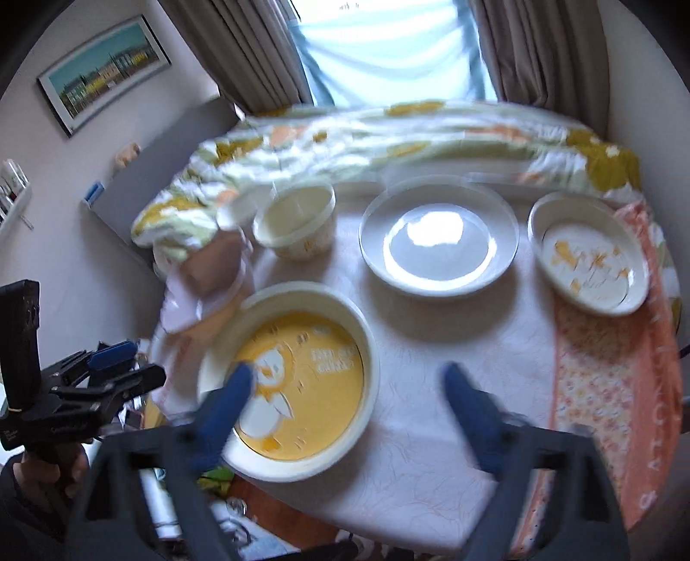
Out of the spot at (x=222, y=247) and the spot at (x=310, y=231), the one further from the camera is the spot at (x=222, y=247).
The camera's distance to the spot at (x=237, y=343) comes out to 11.5 inches.
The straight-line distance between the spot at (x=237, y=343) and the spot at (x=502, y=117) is 42.2 inches.
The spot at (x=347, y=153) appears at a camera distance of 33.2 inches.
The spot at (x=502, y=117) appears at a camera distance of 26.9 inches.
